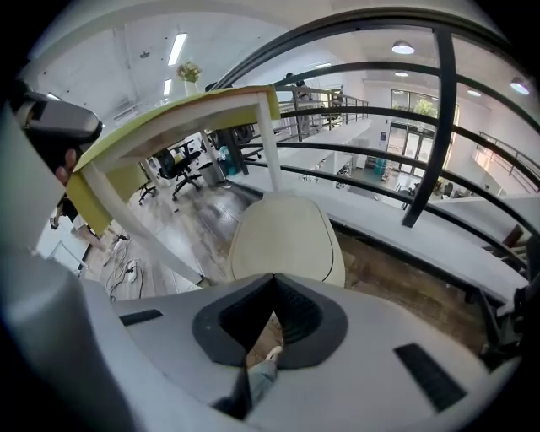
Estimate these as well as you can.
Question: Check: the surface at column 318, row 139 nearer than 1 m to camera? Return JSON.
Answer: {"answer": false}

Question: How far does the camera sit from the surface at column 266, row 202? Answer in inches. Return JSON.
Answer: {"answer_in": 13.9}

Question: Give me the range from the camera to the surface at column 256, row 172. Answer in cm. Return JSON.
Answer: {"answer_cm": 132.9}

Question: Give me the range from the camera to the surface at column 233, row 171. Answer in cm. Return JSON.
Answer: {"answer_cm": 144.4}

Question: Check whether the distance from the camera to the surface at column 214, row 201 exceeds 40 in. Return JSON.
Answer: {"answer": true}

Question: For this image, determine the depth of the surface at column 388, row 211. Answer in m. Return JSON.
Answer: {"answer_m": 0.572}

